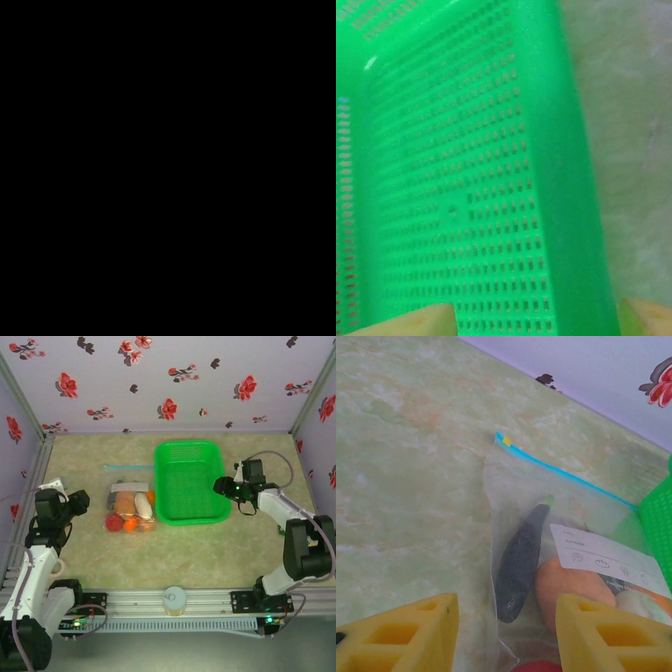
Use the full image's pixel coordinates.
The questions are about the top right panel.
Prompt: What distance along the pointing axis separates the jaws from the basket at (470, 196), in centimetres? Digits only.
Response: 13.9

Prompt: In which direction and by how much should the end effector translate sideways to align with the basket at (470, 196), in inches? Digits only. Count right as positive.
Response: -1.7

